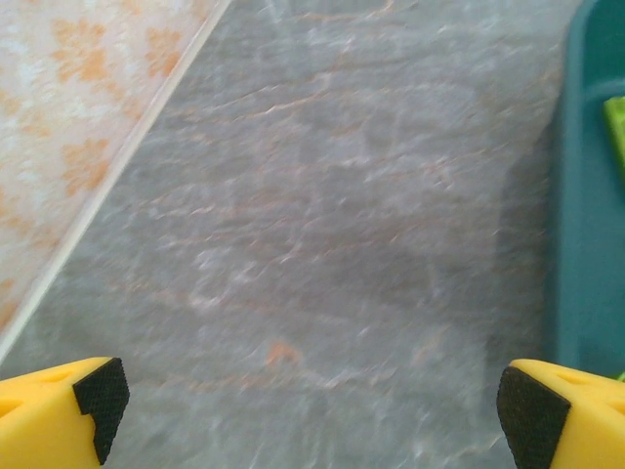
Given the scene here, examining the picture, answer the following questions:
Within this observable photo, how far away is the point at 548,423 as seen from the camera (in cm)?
7.6

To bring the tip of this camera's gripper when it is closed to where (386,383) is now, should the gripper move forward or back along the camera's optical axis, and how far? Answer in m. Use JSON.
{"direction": "forward", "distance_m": 0.094}

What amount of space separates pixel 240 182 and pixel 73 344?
0.479 ft

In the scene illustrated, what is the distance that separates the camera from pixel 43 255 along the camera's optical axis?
0.33 meters

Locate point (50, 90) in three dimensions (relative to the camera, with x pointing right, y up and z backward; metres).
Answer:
(-0.203, 0.115, -0.300)

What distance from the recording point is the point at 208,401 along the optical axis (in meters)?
0.20

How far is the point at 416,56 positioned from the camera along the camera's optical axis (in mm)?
270

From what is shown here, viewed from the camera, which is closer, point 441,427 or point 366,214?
point 441,427

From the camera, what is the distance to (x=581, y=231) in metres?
0.19

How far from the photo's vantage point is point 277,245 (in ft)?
0.77

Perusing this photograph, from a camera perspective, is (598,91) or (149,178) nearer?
(598,91)

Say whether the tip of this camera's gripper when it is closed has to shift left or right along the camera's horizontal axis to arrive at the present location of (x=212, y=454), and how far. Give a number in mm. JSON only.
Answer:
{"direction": "left", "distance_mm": 49}

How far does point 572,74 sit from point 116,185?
0.29 metres

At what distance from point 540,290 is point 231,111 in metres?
0.23

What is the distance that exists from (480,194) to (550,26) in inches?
5.44

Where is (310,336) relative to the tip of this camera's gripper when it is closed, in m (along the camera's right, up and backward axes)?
(0.000, -0.019, -0.112)

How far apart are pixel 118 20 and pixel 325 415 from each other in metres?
0.36

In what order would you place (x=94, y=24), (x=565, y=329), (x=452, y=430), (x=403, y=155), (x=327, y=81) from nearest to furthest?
1. (x=565, y=329)
2. (x=452, y=430)
3. (x=403, y=155)
4. (x=327, y=81)
5. (x=94, y=24)

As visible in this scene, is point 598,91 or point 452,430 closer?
point 452,430

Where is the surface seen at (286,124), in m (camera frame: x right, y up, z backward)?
(-0.015, 0.079, -0.272)

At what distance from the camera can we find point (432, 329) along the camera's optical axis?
19.2 cm

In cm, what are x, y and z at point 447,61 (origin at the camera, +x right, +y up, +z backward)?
(9.6, 12.0, -26.2)

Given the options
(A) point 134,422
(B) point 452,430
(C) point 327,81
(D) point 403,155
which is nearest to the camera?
(B) point 452,430

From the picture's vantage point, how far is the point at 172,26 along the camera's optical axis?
38.9 centimetres

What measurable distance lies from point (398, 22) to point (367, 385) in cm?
25.8

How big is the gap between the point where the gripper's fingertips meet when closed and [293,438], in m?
0.11

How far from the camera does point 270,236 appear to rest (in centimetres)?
23.7
